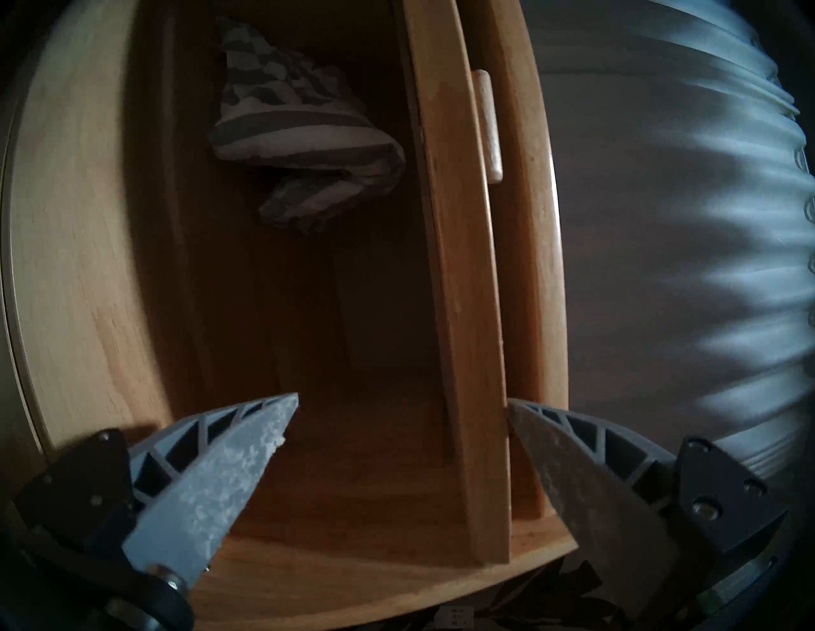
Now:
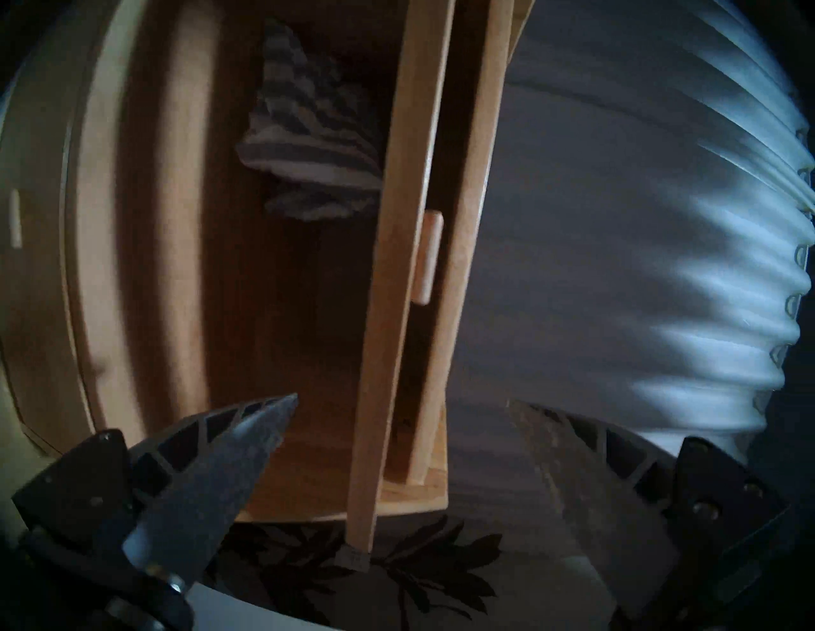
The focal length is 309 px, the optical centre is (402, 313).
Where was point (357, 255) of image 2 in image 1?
[379, 268]
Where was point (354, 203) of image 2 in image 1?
[364, 173]
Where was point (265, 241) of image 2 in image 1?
[271, 259]
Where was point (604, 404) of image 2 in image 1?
[679, 373]
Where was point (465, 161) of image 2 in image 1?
[496, 26]
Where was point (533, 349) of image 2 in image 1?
[589, 336]
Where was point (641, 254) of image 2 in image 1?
[665, 204]
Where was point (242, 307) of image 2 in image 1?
[257, 340]
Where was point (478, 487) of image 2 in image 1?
hidden
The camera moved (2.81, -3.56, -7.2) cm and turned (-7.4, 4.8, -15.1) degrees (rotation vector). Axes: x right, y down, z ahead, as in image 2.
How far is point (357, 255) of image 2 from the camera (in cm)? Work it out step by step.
In image 1: (379, 268)
Lens distortion: small
With the camera's turn undone = (379, 268) rotated by (7.4, -4.8, 15.1) degrees = (370, 218)
Parallax in y = 218 − 255 = -37 px
Pixels from centre = 218 − 313 = -95 px
Depth = (focal length × move down − pixels from centre × move ahead) ÷ parallax = (309 × (-3.56) − (-95) × (-7.2)) ÷ (-37) = (-1100.04 − 684) ÷ (-37) = -1784.04 ÷ (-37) = 48.2 cm
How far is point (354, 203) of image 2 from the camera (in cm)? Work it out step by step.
In image 1: (364, 173)
Lens distortion: small
With the camera's turn undone = (364, 173) rotated by (7.4, -4.8, 15.1) degrees = (381, 111)
Parallax in y = 111 − 203 = -92 px
Pixels from centre = 111 − 313 = -202 px
Depth = (focal length × move down − pixels from centre × move ahead) ÷ parallax = (309 × (-3.56) − (-202) × (-7.2)) ÷ (-92) = (-1100.04 − 1454.4) ÷ (-92) = -2554.44 ÷ (-92) = 27.8 cm
